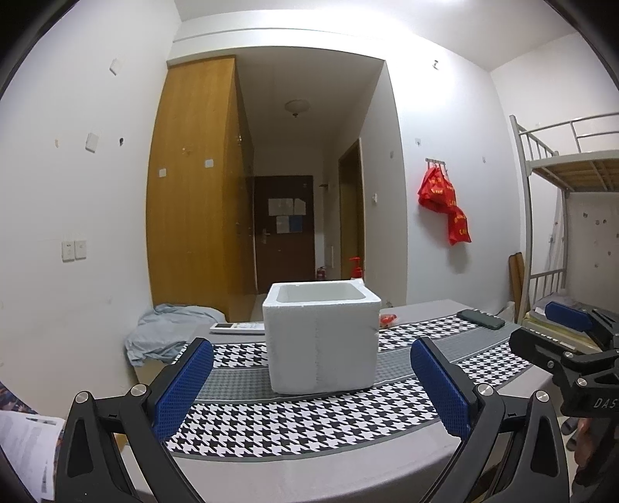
The grey cloth at pixel (159, 334) should sit in the middle of the final image. Adding canvas is not allowed, only trimming: which side, right or left?
A. left
B. right
B.
Would shoving the black phone at pixel (480, 318) leftward bring it closer to the middle of the picture?
A. no
B. yes
B.
